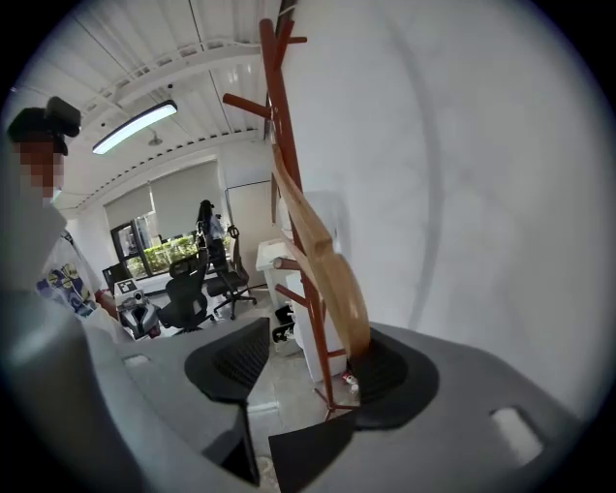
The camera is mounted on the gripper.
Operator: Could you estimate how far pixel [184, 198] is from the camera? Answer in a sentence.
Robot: The distance between the lens and pixel [184, 198] is 241 cm.
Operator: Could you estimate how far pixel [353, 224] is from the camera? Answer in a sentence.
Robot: The distance between the lens and pixel [353, 224] is 55 cm.
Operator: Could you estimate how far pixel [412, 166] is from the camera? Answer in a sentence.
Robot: The distance between the lens and pixel [412, 166] is 25 cm.
